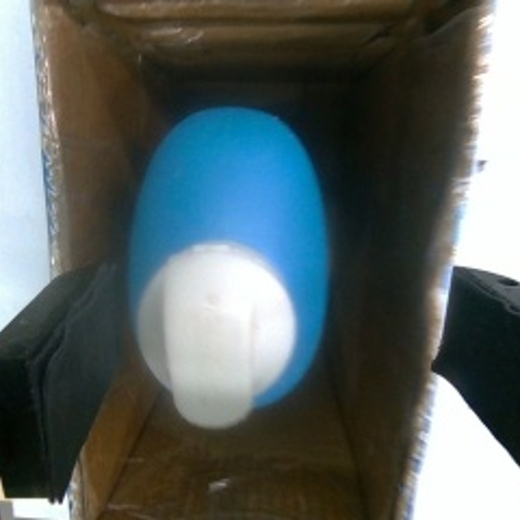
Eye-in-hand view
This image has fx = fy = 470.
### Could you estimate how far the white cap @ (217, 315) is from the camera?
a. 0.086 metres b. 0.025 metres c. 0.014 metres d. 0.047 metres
a. 0.086 metres

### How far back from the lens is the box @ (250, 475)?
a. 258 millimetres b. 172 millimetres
b. 172 millimetres

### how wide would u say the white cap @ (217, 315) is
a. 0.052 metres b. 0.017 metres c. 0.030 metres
c. 0.030 metres

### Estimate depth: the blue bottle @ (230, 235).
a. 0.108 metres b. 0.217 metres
a. 0.108 metres

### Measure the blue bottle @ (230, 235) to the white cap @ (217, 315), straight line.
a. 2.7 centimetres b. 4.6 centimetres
a. 2.7 centimetres

